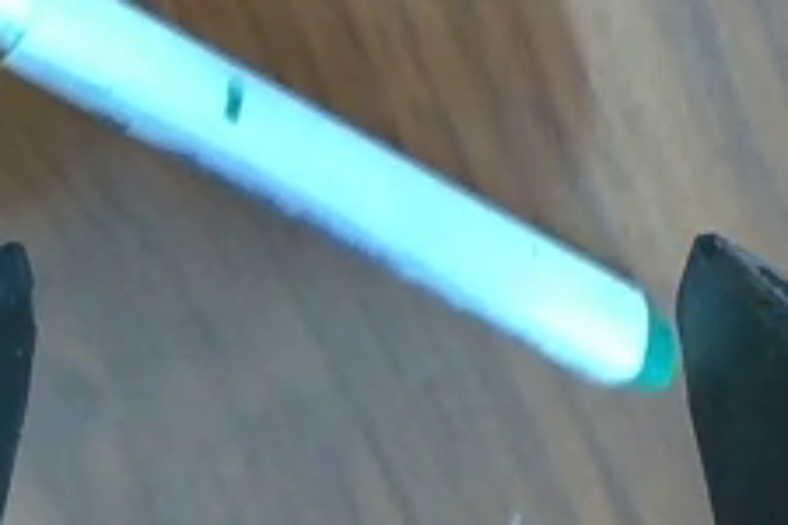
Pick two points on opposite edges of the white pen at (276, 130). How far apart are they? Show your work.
Real size ≈ 1.3 cm
Endpoints: (245, 188), (295, 96)
Size in the image = √((295 - 245)² + (188 - 96)²) = 105 px
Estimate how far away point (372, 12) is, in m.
0.16
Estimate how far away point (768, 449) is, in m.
0.12
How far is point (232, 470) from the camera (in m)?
0.18
